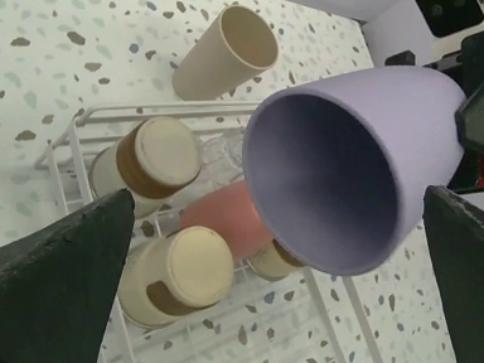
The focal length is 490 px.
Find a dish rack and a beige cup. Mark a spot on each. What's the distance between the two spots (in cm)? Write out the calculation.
Dish rack: at (264, 349), depth ~ 55.8 cm
Beige cup: at (207, 64), depth ~ 57.6 cm
Gap across the image ~ 33.3 cm
Depth gap = 57.6 - 55.8 = 1.8 cm
Total distance = sqrt(gap across the image**2 + depth gap**2) = sqrt(33.3**2 + 1.8**2) = 33.3 cm
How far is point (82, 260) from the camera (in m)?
0.11
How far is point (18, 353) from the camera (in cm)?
8.6
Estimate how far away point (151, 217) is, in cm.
53.2
